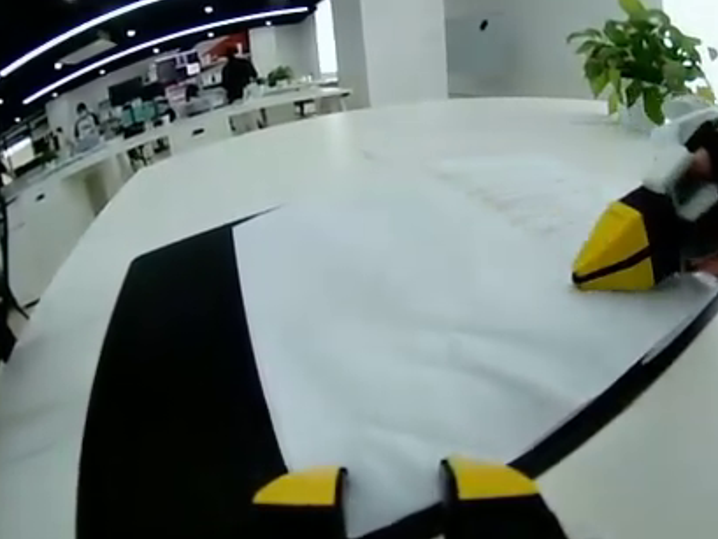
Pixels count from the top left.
pixel x=694, y=206 distance from viewpoint: 0.125 m
pixel x=580, y=360 → pixel x=172, y=181 length: 0.652 m
nearer to lens (pixel x=220, y=92 / pixel x=580, y=360): pixel x=580, y=360
camera distance difference pixel x=229, y=28 vs pixel x=172, y=181: 4.741 m
3D dist pixel x=229, y=28 to pixel x=694, y=206: 7.226 m
pixel x=330, y=439 depth (from camera): 0.130 m
